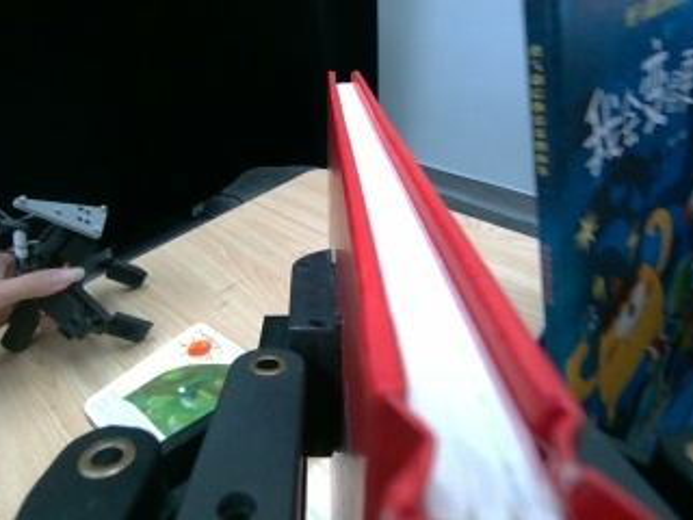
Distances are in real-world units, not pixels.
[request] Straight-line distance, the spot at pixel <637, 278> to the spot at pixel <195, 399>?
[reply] about 0.32 m
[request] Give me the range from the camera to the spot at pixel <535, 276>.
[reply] about 0.49 m
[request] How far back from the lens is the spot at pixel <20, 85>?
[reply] about 1.12 m
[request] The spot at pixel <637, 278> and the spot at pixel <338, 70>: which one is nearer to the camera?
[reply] the spot at pixel <637, 278>
